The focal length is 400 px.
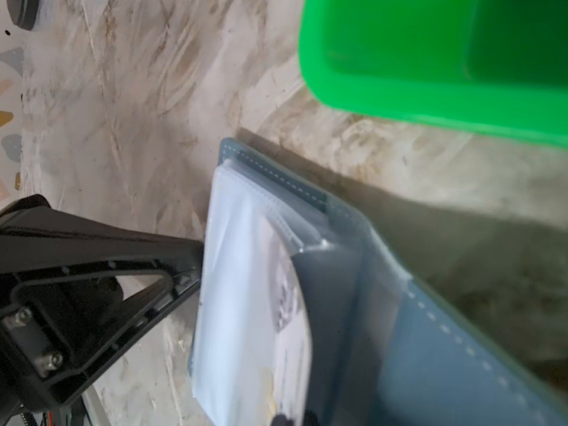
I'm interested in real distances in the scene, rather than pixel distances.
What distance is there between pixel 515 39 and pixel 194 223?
14.3 cm

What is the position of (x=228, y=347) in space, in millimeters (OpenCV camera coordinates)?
(-18, 42, 134)

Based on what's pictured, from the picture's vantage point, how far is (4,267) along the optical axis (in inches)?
5.45

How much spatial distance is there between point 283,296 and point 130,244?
0.08 m

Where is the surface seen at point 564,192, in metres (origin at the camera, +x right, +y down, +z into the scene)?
(0.054, -0.004, 0.074)

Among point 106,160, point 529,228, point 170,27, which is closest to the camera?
point 529,228

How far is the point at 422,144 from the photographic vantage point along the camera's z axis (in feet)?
0.32

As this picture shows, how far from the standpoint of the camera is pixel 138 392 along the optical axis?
242mm

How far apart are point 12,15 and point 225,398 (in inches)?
20.22

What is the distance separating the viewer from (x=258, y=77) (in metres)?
0.14

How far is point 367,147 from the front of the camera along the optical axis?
109mm

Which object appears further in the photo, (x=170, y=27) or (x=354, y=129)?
(x=170, y=27)

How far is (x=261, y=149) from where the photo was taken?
146 millimetres

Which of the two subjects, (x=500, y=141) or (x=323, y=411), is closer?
(x=500, y=141)

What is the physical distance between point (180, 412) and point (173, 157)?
0.387 feet

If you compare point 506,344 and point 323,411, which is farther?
point 323,411

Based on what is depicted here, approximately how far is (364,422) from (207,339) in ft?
0.21

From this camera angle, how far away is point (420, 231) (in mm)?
98

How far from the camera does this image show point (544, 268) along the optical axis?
0.252 ft

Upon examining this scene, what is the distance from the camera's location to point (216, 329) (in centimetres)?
13.9

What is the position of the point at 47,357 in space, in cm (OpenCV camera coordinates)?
(-8.6, 4.9, 15.0)

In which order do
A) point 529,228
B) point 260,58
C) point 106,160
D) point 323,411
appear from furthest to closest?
1. point 106,160
2. point 260,58
3. point 323,411
4. point 529,228

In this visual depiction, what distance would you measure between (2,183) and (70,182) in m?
0.34
